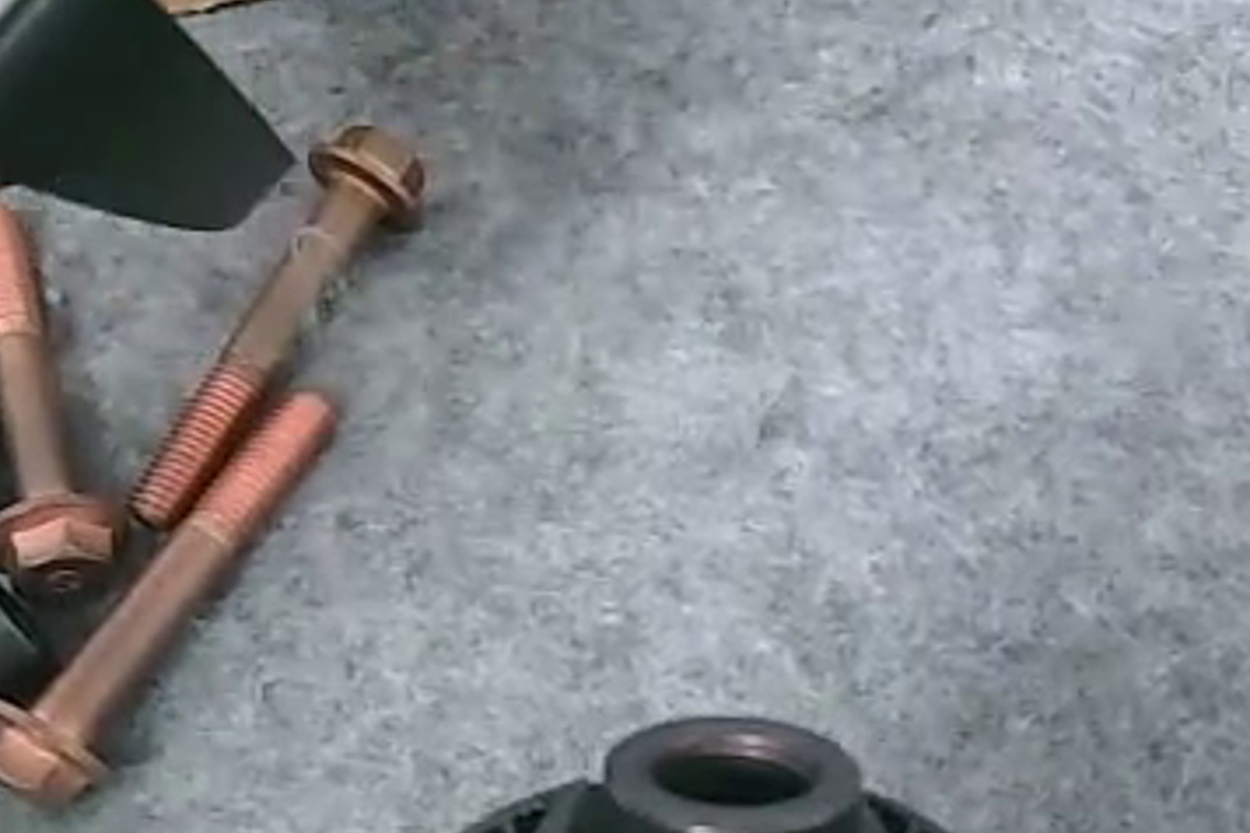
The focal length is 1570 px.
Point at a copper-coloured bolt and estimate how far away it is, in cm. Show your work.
Position in the image: (33, 747)
Edges: (3, 782), (316, 461)
Size in the image = √((316 - 3)² + (782 - 461)²) = 448 px
Actual size ≈ 6.7 cm
Depth = focal length · actual size / size in the image = 1570 · 6.7 / 448 = 23.5 cm
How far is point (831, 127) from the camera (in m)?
0.285
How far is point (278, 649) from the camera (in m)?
0.246
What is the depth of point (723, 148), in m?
0.284
